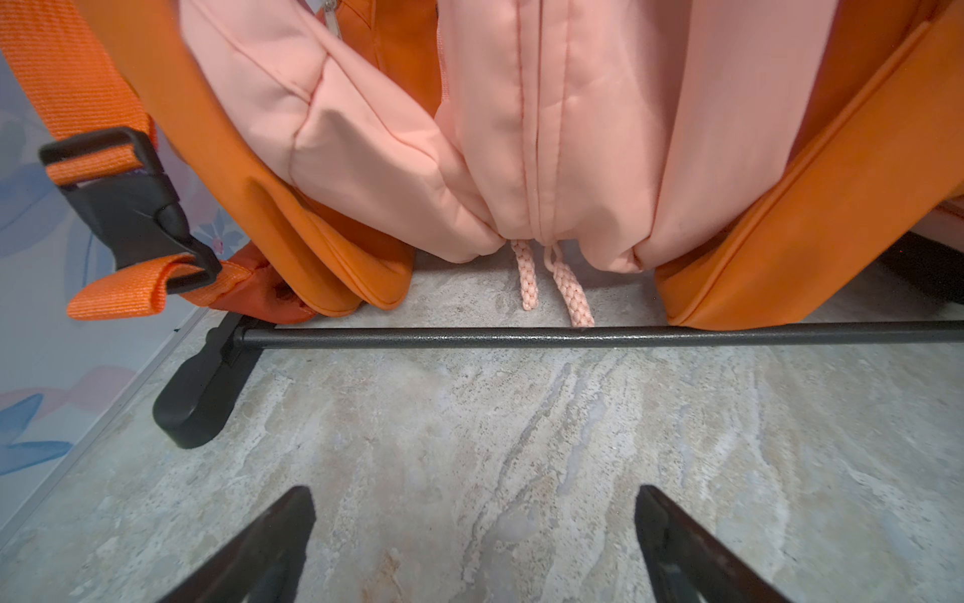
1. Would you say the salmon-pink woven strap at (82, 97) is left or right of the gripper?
Left
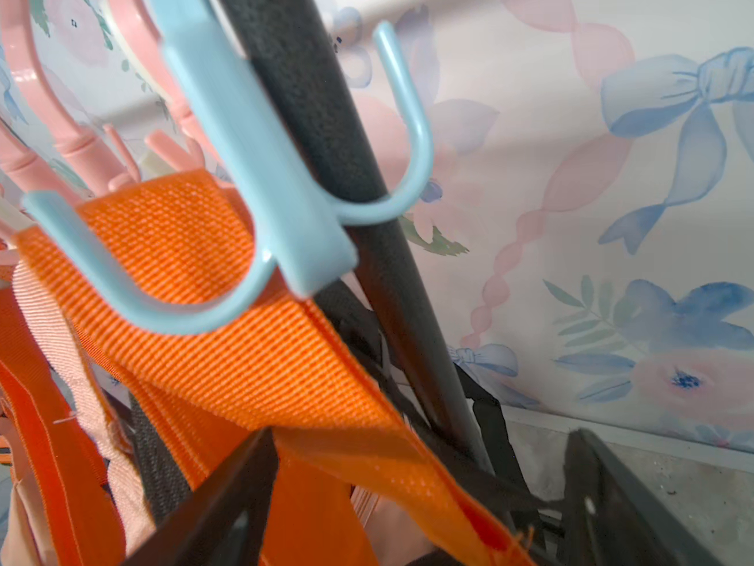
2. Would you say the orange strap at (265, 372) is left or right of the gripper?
Left
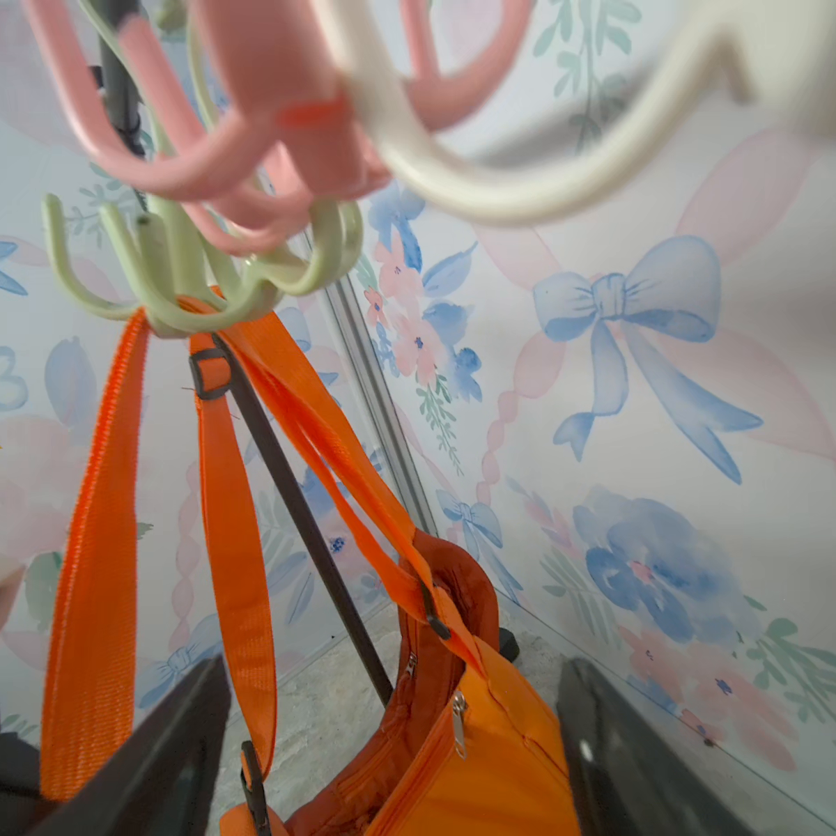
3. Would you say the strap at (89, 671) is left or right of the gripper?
Left
